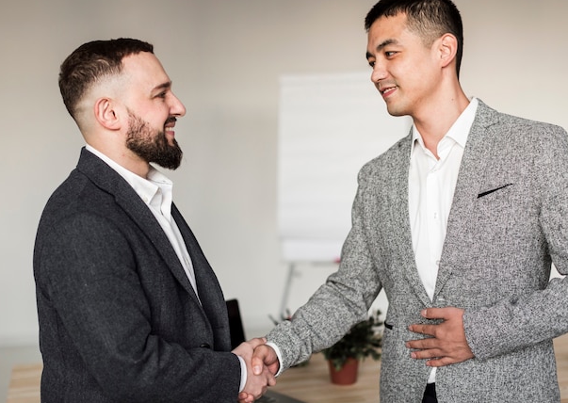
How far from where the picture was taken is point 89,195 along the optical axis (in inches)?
64.8

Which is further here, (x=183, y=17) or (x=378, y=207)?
(x=183, y=17)

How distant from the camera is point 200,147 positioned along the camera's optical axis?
516 cm

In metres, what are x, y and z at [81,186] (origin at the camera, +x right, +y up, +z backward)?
(-0.50, 0.04, -1.66)

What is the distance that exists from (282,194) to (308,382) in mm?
1810

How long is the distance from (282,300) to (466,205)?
3669 mm

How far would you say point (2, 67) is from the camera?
16.0 feet

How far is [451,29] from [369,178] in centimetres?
51

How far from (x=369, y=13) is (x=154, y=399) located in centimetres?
131

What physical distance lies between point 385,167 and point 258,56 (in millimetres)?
3331

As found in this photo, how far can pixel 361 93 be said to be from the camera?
4424 mm

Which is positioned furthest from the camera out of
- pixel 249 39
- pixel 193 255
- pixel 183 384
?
pixel 249 39

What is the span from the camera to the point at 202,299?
1.86m

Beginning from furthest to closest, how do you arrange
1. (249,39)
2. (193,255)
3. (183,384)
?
(249,39) → (193,255) → (183,384)

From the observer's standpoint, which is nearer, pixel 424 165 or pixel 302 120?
pixel 424 165

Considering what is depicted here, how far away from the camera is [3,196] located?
16.1ft

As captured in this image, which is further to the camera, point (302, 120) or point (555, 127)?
point (302, 120)

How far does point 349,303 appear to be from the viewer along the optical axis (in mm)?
2209

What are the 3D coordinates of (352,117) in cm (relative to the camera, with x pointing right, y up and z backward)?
(46, 56, -445)

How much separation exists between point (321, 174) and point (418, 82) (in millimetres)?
2521

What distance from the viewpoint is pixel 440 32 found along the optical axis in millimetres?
1989

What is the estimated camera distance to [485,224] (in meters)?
1.79

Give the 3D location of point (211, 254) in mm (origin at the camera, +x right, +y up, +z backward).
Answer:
(-568, -417, -5255)
